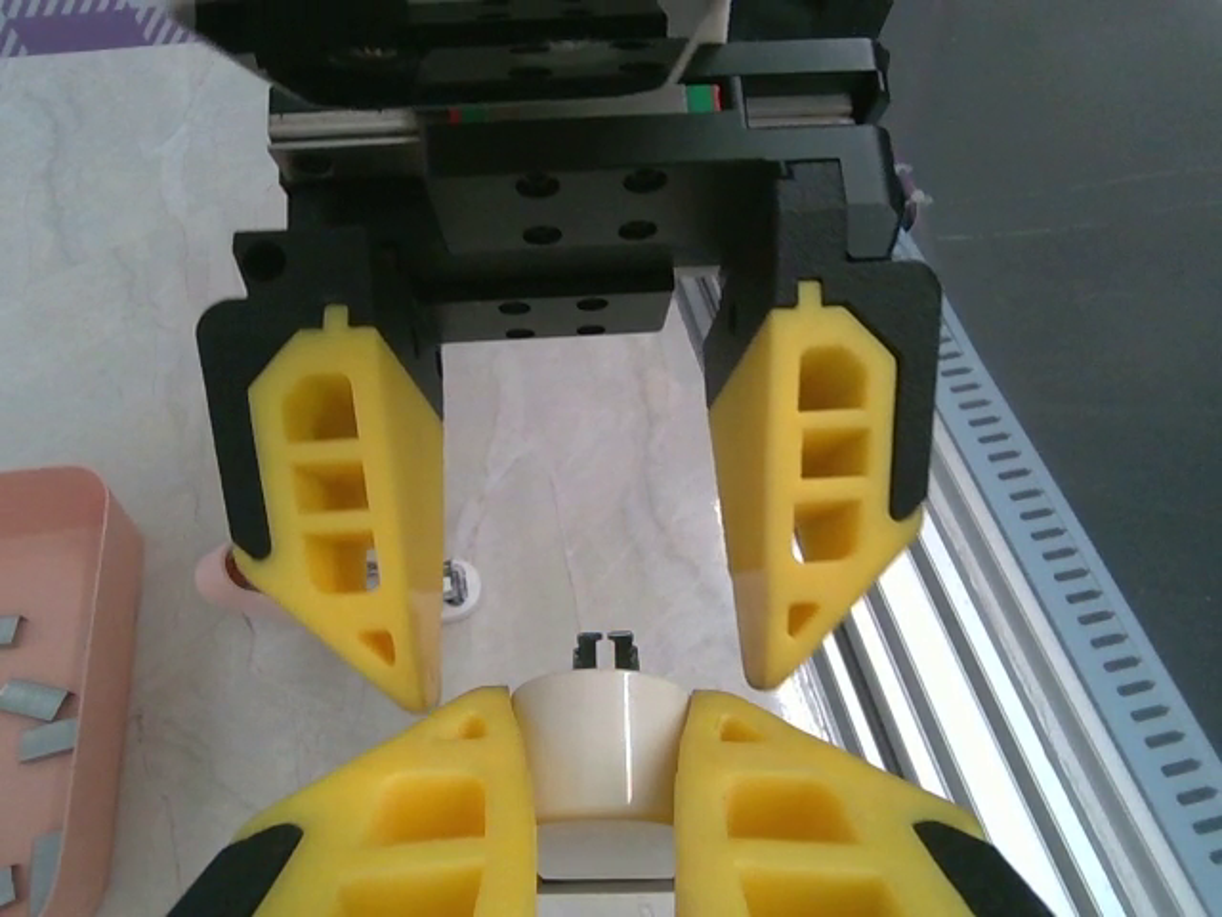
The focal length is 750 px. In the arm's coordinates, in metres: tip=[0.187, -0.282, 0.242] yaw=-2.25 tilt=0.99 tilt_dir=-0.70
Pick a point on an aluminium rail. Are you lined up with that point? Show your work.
Aluminium rail: pixel (1041, 574)
Where the gripper would land if lowered vertically: (606, 744)
Error right in the image ≈ 0.214 m
Error up in the image ≈ 0.115 m
Image right, in the arm's axes = (cos(yaw), sin(yaw)) = (cos(-2.25), sin(-2.25)) = (-0.628, -0.778)
Image up, in the arm's axes = (-sin(yaw), cos(yaw)) = (0.778, -0.628)
Move = error right × image right + error up × image up = 0.214 × (-0.628, -0.778) + 0.115 × (0.778, -0.628) = (-0.045, -0.239) m
New position = tip + move = (0.187, -0.282) + (-0.045, -0.239) = (0.142, -0.521) m
Length of the move = √((-0.045)² + (-0.239)²) = 0.243 m
Lined up (within 0.02 m)? 0.243 ≥ 0.02, so no
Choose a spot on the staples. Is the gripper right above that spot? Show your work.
Staples: pixel (39, 698)
Where the gripper would land if lowered vertically: (606, 744)
Error right in the image ≈ -0.224 m
Error up in the image ≈ 0.057 m
Image right, in the arm's axes = (cos(yaw), sin(yaw)) = (cos(-2.25), sin(-2.25)) = (-0.628, -0.778)
Image up, in the arm's axes = (-sin(yaw), cos(yaw)) = (0.778, -0.628)
Move = error right × image right + error up × image up = -0.224 × (-0.628, -0.778) + 0.057 × (0.778, -0.628) = (0.185, 0.138) m
New position = tip + move = (0.187, -0.282) + (0.185, 0.138) = (0.372, -0.144) m
Length of the move = √(0.185² + 0.138²) = 0.231 m
Lined up (within 0.02 m)? 0.231 ≥ 0.02, so no
